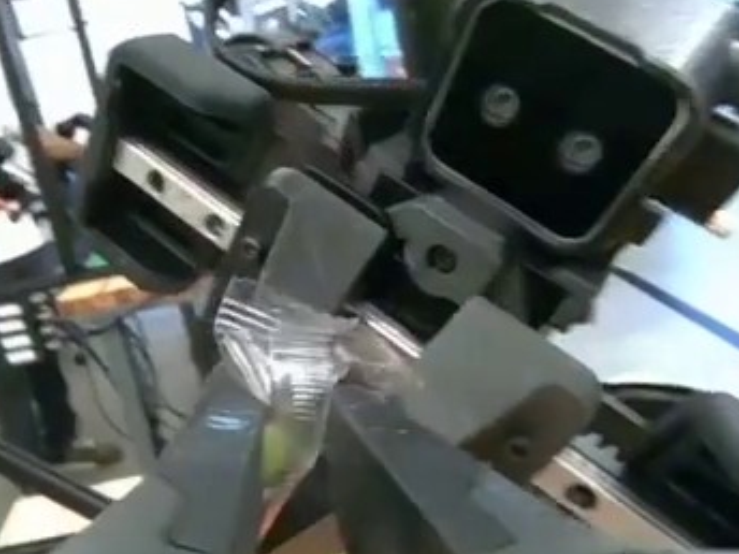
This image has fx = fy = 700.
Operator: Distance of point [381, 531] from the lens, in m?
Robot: 0.082 m
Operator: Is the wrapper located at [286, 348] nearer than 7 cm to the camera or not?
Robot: no
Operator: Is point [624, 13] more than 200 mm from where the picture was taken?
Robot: no
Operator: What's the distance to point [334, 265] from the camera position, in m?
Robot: 0.145 m
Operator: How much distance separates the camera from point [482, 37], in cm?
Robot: 14.2 cm
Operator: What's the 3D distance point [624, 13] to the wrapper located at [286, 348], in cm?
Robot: 8.7 cm
